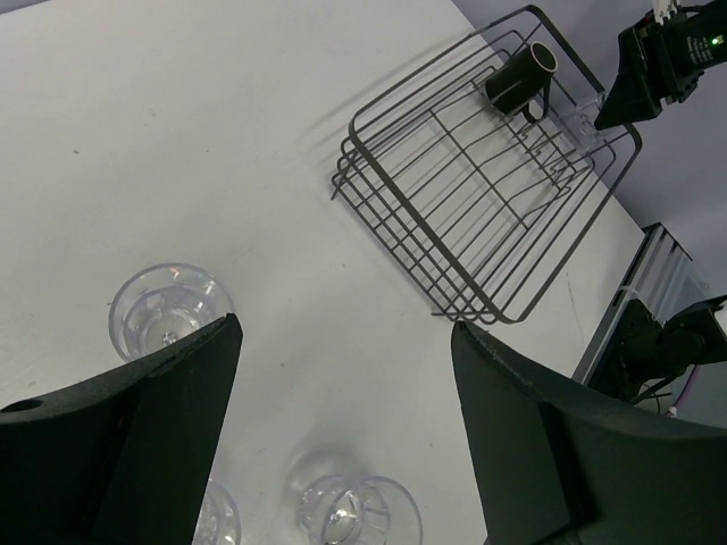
### Camera-to-pixel column 601, row 44 range? (in centimetres) Just the number.
65.9

### Can you measure pixel column 351, row 491 to pixel column 257, row 84? (in centimetres) Just the number.
44.1

### Which is nearer in depth, pixel column 443, row 48 or pixel column 459, row 408?
pixel column 459, row 408

### the depth at pixel column 688, row 229? (in centimetres) Just the number.
75.3

### Which is nearest the camera out of pixel column 486, row 49 and pixel column 351, row 491?
pixel column 351, row 491

